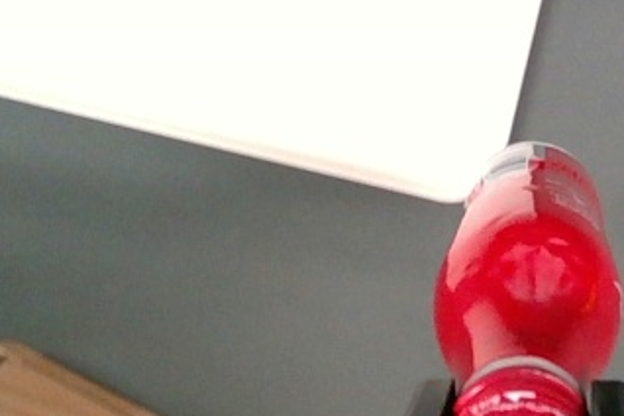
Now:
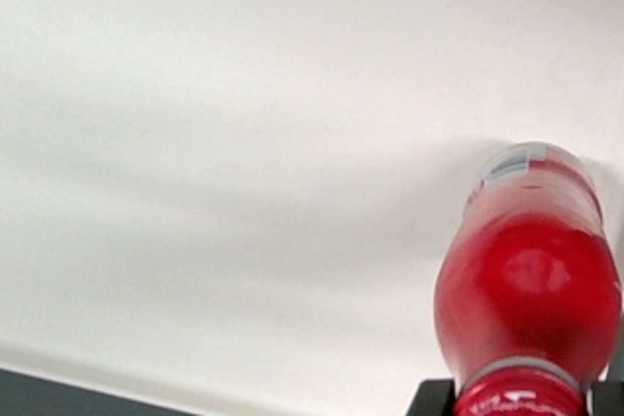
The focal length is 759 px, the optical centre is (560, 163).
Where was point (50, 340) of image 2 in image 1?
[103, 94]
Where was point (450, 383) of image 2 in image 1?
on the gripper
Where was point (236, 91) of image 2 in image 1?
out of view
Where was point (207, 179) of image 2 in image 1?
out of view
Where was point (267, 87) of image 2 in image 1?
out of view
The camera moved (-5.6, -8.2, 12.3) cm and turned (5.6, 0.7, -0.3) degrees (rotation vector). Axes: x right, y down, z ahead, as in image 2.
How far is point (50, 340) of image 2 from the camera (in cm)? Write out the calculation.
In image 1: (103, 94)
Lens distortion: too large to triangulate
Estimated depth: about 35.1 cm
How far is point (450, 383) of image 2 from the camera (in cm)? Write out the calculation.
In image 1: it moves with the camera, so can't triangulate
Estimated depth: about 15.1 cm
